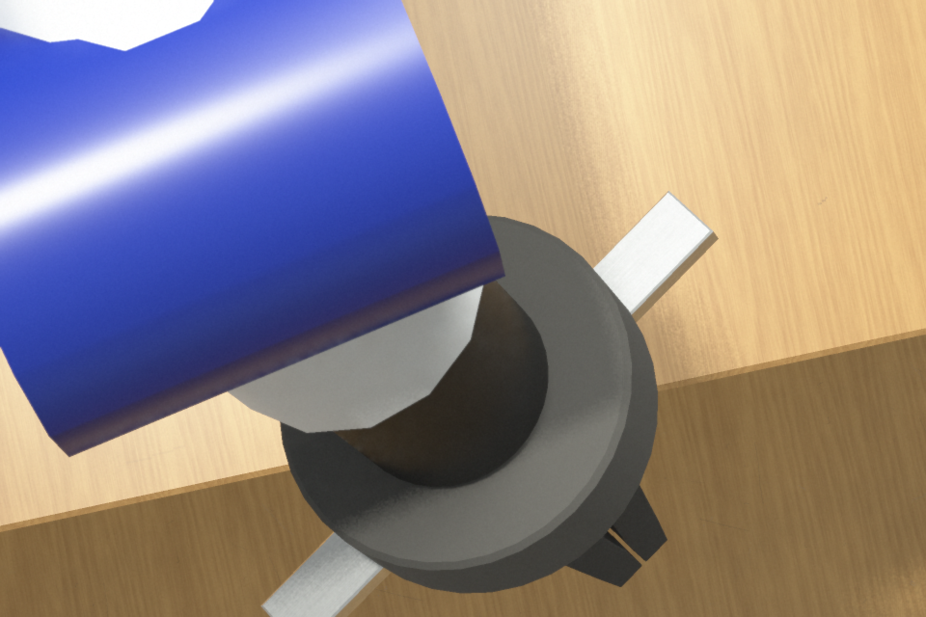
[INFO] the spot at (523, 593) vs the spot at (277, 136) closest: the spot at (277, 136)
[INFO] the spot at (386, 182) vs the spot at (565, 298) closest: the spot at (386, 182)
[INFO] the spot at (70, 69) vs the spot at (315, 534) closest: the spot at (70, 69)
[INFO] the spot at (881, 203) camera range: 97.5 cm
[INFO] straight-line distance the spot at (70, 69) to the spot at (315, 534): 123.9 cm
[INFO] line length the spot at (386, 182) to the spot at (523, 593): 124.3 cm
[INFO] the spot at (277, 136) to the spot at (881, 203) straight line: 50.5 cm
